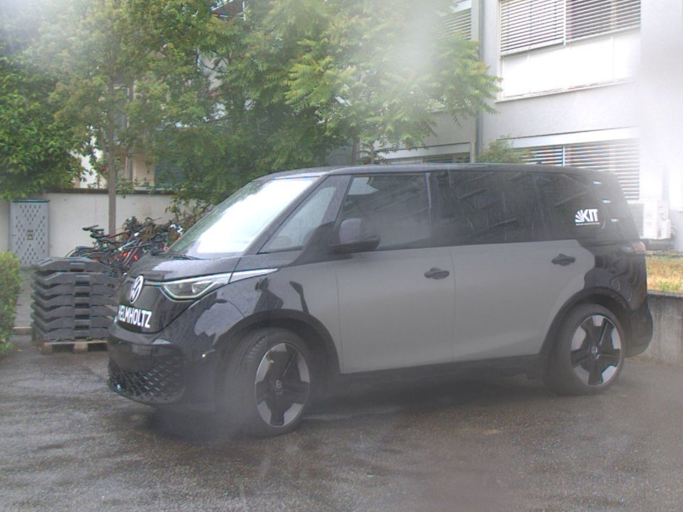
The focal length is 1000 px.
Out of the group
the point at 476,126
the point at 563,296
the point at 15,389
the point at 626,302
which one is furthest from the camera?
the point at 476,126

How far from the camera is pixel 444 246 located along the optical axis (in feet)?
25.3

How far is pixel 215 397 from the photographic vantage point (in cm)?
689

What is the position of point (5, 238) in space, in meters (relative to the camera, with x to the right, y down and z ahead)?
(-7.63, -0.39, 23.03)

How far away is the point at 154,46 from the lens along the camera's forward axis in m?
19.9

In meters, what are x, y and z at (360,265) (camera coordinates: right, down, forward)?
(0.14, 0.07, 7.30)

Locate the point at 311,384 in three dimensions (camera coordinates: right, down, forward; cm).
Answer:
(-22, 89, 737)

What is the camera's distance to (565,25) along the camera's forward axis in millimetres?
19532

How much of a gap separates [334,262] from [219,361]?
1.07m

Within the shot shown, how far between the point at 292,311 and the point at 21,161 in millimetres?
16603

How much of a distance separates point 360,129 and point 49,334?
335 inches

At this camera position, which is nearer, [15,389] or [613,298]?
[613,298]

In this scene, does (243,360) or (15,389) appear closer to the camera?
(243,360)

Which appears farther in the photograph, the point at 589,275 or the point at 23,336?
the point at 23,336

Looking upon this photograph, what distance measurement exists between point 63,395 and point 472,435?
3612mm

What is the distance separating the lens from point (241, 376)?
694 centimetres

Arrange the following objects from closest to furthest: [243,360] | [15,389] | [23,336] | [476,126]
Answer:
[243,360] < [15,389] < [23,336] < [476,126]

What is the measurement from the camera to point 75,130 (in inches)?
791

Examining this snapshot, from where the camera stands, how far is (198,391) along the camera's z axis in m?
6.92

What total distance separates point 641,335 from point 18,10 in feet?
60.4

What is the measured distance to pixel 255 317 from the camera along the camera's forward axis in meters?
6.90

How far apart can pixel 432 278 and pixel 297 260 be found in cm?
119

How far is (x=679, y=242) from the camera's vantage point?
16894 mm
